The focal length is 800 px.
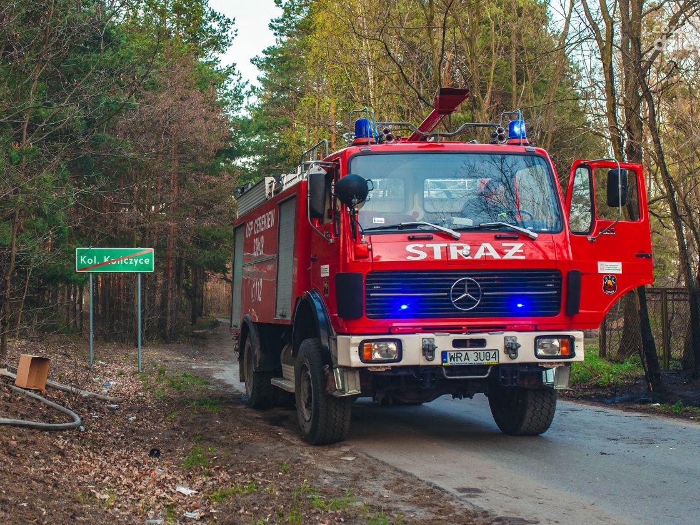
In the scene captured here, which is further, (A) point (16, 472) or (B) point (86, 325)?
(B) point (86, 325)

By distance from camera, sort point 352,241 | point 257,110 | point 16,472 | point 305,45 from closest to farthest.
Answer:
point 16,472, point 352,241, point 305,45, point 257,110

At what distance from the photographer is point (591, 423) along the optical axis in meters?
10.3

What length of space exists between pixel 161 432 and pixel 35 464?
2795mm

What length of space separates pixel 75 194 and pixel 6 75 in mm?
2519

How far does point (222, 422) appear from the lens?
33.7 feet

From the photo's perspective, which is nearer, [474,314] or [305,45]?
[474,314]

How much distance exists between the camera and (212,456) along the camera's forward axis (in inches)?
309

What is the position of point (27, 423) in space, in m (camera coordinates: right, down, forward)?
(-3.25, 1.62, 7.98)

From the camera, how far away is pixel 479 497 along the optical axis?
6.17m

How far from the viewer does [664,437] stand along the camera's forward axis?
9011mm

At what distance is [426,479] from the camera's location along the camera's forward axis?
6.88 m

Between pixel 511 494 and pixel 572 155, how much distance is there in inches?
849

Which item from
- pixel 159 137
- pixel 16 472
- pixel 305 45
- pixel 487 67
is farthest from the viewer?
pixel 305 45

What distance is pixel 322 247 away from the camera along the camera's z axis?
8.70 metres

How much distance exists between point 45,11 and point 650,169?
42.3 ft

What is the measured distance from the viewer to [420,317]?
7.94 metres

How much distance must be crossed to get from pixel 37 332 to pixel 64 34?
187 inches

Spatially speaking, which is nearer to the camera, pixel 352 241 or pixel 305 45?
pixel 352 241

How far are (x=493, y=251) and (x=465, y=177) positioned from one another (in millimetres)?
990

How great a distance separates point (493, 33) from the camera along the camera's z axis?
66.5ft

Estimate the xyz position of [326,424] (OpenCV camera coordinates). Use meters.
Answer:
(-0.25, 1.71, 8.41)

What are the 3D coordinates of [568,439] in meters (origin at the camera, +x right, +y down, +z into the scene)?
(2.45, 1.98, 8.97)
